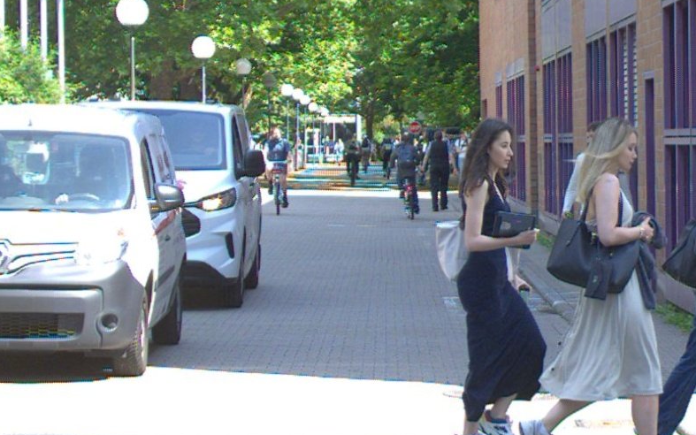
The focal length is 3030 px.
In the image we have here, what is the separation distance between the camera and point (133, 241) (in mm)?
19560

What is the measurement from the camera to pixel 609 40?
1543 inches

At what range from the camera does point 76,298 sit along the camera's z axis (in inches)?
756

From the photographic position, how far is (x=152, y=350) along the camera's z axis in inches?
777

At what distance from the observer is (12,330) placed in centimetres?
1947

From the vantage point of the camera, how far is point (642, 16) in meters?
33.9

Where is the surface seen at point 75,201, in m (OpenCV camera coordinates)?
(-1.94, -0.11, 21.64)

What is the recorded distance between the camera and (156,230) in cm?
1970

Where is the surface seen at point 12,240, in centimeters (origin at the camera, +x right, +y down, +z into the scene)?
(-213, 14, 1937)

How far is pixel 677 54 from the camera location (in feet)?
95.8

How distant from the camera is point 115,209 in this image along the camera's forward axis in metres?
20.0

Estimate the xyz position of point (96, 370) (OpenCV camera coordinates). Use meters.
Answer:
(-1.65, 1.00, 20.09)
